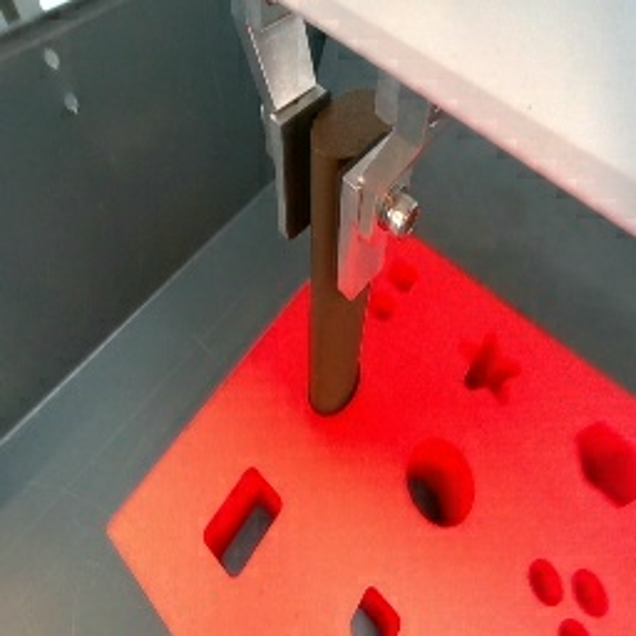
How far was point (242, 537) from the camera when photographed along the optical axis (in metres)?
0.22

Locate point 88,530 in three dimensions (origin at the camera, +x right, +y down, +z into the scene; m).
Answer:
(-0.135, 0.097, 0.233)

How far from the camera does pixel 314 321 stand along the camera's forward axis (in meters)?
0.17

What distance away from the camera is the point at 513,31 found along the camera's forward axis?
0.06 meters

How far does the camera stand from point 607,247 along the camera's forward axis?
281 mm

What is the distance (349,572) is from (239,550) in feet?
0.23

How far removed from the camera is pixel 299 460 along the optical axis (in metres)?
0.20

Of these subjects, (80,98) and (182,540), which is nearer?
(182,540)

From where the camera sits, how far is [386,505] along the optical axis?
0.20m

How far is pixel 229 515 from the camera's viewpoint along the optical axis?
0.21 m

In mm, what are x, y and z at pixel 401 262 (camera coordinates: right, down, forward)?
(63, -29, 271)

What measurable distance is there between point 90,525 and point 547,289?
0.34 m

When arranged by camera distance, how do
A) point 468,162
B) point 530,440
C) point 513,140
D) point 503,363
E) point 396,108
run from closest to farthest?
1. point 513,140
2. point 396,108
3. point 530,440
4. point 503,363
5. point 468,162

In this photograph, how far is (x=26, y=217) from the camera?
236 millimetres

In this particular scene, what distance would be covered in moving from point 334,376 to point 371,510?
5.4 cm

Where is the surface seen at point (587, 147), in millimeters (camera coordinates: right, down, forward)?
(44, -20, 61)

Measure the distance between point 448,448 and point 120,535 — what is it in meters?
0.17

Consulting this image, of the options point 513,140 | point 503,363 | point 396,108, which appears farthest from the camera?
point 503,363

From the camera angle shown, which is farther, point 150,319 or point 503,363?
point 150,319

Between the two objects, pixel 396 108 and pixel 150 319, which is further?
pixel 150 319

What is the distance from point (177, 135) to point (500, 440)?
0.27m

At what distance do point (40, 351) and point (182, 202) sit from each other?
130 millimetres

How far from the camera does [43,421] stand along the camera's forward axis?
0.26m
